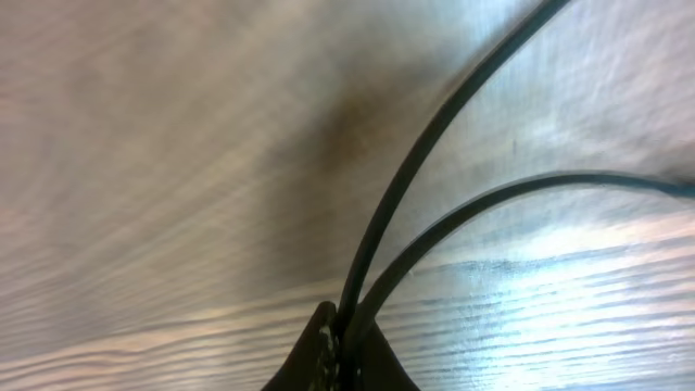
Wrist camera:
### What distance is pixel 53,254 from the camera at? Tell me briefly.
Approximately 18.3 cm.

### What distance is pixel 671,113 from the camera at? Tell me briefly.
Approximately 11.1 cm.

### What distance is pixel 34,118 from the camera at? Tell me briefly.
Approximately 15.9 cm.

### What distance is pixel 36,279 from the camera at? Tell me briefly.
Approximately 19.2 cm.

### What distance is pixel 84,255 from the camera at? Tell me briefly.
Approximately 17.9 cm.

